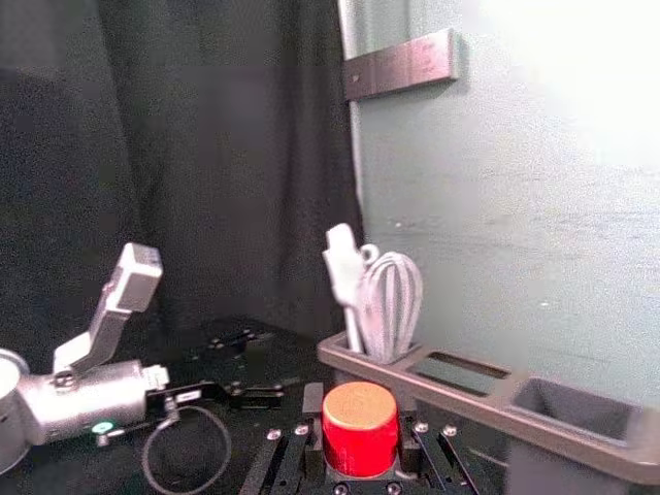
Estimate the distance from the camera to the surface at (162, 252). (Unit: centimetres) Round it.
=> About 81 centimetres.
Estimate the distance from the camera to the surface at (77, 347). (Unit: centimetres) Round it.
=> About 34 centimetres.
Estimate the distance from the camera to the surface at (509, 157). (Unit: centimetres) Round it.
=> About 76 centimetres.
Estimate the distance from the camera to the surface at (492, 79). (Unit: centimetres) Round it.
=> About 75 centimetres.
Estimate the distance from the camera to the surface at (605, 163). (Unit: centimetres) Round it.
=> About 66 centimetres.
